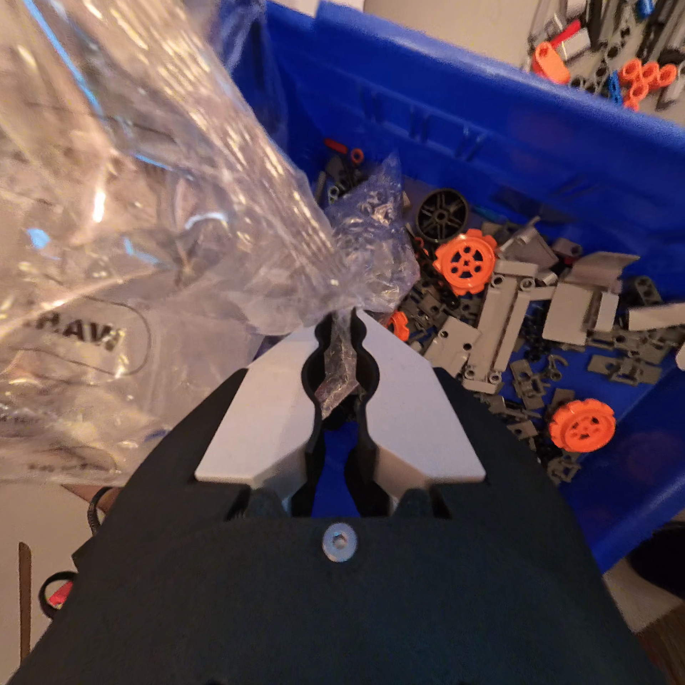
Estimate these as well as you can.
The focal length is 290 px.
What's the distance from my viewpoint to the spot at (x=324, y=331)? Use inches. 4.7 in
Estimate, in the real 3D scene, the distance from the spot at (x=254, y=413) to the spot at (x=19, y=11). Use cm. 11.8 cm
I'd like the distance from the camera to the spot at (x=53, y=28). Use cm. 7.5 cm
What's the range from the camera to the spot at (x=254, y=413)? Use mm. 78 mm
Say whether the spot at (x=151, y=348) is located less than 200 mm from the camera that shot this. yes
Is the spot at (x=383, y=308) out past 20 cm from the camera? no
